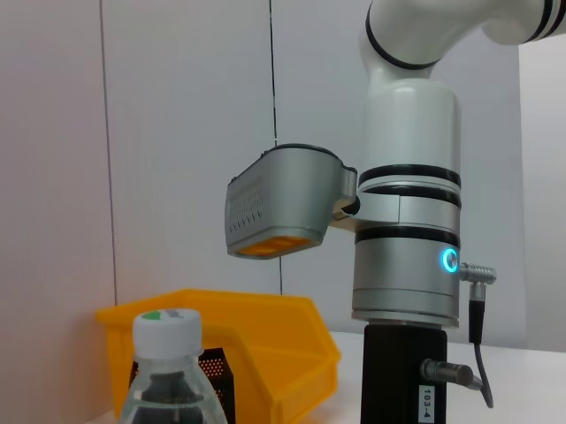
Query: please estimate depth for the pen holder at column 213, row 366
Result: about 440mm
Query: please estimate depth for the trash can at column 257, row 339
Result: about 614mm
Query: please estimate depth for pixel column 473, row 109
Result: about 832mm
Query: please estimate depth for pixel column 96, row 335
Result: about 594mm
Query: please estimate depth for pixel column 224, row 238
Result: about 823mm
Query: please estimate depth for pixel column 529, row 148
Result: about 2220mm
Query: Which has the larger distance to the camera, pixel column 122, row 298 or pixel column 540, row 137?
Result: pixel column 540, row 137
